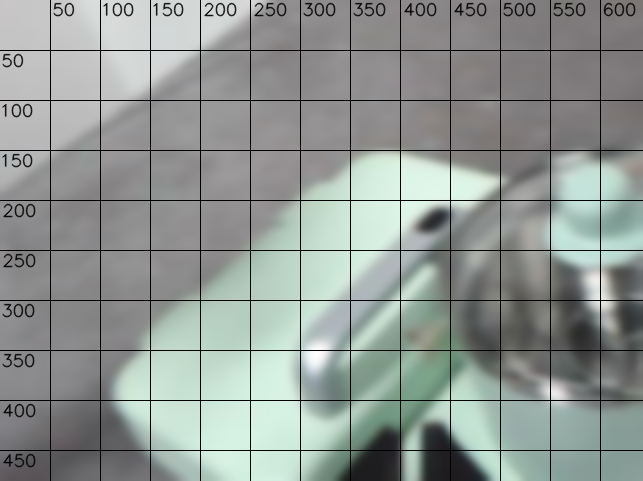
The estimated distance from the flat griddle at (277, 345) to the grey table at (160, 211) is 0.355 m.
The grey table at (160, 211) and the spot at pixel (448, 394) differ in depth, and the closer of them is the spot at pixel (448, 394).
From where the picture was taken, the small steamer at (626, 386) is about 0.328 m away.
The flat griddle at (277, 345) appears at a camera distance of 0.494 m.
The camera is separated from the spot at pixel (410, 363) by 0.460 m.
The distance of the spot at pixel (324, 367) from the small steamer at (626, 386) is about 0.156 m.
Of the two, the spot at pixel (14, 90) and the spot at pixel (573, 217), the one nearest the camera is the spot at pixel (573, 217).
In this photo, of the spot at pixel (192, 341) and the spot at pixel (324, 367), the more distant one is the spot at pixel (192, 341).
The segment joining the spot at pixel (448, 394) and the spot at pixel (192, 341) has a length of 0.155 m.
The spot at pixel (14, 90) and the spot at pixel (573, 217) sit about 1.354 m from each other.
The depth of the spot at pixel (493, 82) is 0.802 m.
